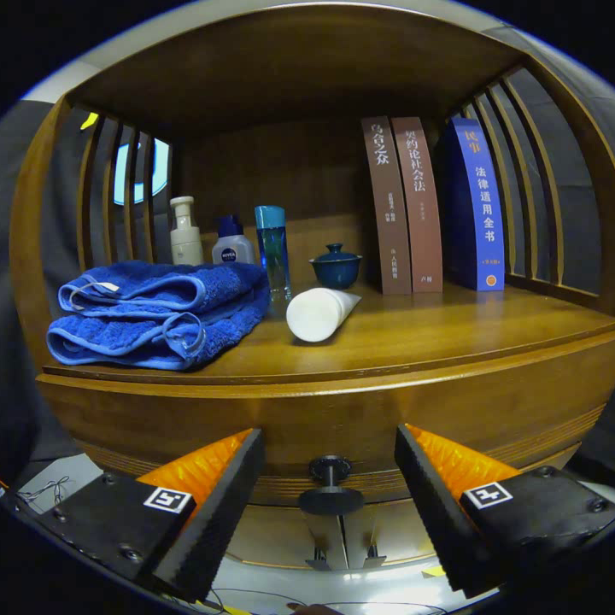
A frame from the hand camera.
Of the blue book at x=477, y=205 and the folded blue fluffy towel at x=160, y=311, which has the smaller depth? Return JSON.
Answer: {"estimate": "folded blue fluffy towel"}
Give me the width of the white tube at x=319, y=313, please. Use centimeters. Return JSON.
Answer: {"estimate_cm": 3.5}
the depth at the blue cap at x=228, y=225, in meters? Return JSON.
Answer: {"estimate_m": 0.353}
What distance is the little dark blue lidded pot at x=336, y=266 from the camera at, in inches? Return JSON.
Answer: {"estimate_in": 13.9}
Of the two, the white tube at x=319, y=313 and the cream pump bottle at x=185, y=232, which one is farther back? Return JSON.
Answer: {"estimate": "cream pump bottle"}
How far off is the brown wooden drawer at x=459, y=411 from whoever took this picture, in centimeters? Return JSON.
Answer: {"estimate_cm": 13.1}
